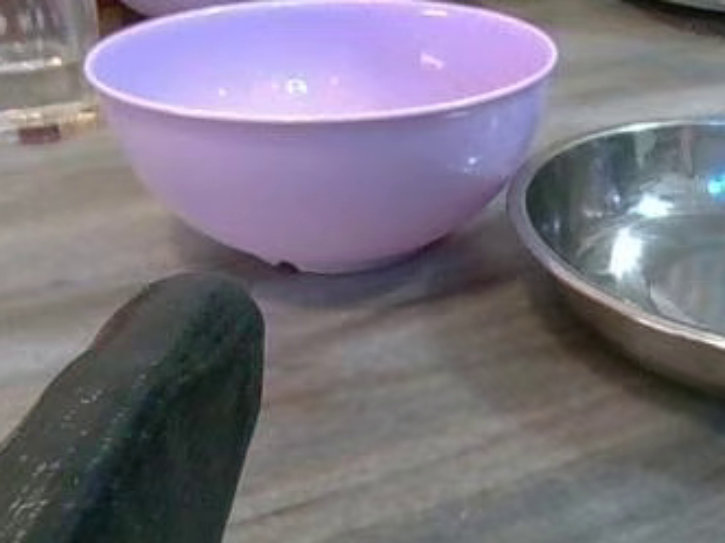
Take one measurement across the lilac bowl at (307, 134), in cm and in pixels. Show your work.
Actual span ≈ 11.3 cm
Edge pixels: (121, 141), (535, 127)
Apparent span = √((535 - 121)² + (141 - 127)²) = 414 px
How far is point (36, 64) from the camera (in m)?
0.37
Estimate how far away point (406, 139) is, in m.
0.22
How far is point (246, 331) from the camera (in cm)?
9.3
